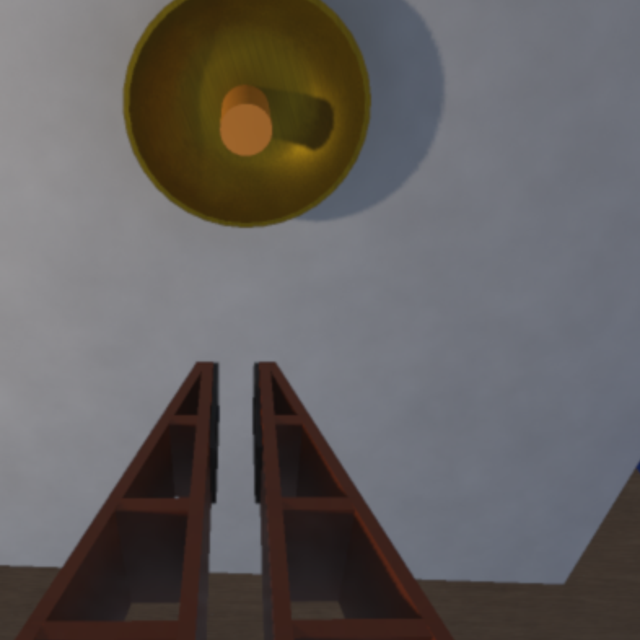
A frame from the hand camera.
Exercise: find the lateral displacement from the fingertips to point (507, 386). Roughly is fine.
0.19 m to the right
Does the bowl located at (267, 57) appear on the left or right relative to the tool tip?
right
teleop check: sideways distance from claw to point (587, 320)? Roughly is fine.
0.24 m to the right
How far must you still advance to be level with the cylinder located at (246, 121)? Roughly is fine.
about 0.19 m
